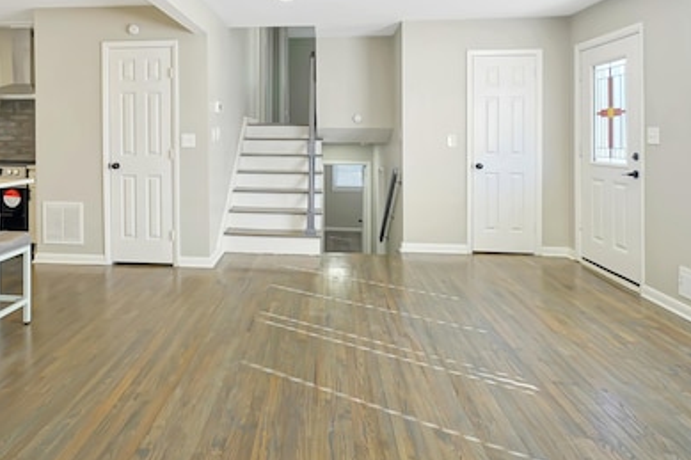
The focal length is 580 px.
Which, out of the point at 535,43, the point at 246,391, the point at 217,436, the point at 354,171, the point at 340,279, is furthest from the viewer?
the point at 354,171

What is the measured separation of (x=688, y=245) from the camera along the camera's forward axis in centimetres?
421

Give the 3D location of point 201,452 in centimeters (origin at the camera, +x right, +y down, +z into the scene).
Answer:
(-55, 83, 219)

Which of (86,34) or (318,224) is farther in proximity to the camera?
(318,224)

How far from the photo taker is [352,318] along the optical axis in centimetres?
391

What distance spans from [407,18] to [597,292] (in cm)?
305

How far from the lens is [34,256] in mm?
5270

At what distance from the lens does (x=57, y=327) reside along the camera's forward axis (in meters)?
3.47

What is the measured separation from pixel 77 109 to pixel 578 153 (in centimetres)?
476

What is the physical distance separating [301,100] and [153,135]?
202 inches

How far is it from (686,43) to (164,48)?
4.03 metres

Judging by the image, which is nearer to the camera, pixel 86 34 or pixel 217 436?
pixel 217 436

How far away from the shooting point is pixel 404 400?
273 centimetres

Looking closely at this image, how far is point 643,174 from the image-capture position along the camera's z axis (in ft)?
15.5

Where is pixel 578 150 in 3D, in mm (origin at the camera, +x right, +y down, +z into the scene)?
(2173, -777, 5810)

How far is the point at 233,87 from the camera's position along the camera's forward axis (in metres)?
6.54

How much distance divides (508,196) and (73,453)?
4.88 metres

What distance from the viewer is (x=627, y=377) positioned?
10.3 ft

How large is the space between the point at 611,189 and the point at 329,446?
3.92 m

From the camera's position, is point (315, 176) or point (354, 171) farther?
point (354, 171)

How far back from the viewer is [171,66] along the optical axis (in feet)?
16.7

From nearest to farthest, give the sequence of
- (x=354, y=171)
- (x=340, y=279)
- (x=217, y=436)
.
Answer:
(x=217, y=436) < (x=340, y=279) < (x=354, y=171)

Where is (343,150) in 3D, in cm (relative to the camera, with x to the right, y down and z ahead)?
(-5, -121, 868)
